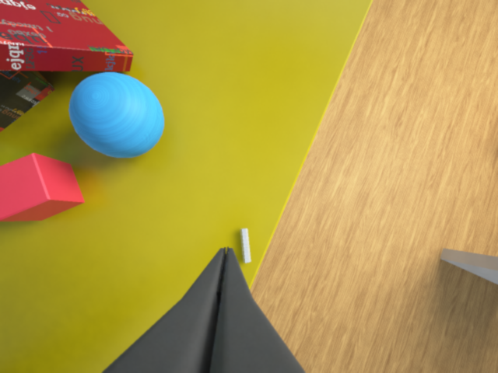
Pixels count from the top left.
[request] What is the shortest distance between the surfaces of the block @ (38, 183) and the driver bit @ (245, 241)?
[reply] 14.6 centimetres.
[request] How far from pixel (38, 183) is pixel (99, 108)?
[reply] 7.9 centimetres.
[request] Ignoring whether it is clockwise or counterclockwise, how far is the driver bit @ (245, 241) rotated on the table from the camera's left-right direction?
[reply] 84°.
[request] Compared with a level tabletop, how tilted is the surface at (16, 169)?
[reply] 0°.
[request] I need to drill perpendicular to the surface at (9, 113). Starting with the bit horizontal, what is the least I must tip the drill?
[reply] 0°.
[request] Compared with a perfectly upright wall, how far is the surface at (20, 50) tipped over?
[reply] 0°.
